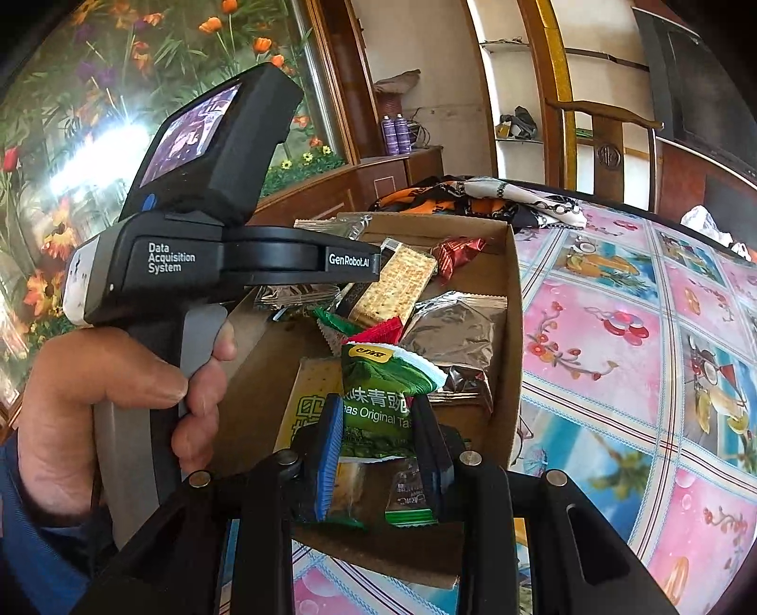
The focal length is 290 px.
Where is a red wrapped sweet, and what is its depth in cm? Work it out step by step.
Position in the image: (457, 253)
Edges: (446, 239), (466, 263)
Size in the image = √((466 − 446)² + (263 − 239)²) = 31 px
Actual size ≈ 2.7 cm
Distance from the camera = focal length × actual size ÷ size in the image = 290 × 2.7 ÷ 31 = 25.3 cm
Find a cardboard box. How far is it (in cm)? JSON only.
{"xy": [514, 331], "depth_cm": 16.0}
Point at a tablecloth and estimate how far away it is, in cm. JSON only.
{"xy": [615, 355], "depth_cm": 15.5}
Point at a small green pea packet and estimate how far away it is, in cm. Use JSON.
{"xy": [379, 402], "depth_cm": 11.1}
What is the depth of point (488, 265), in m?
0.263
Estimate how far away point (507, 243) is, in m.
0.253
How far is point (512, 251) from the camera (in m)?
0.221
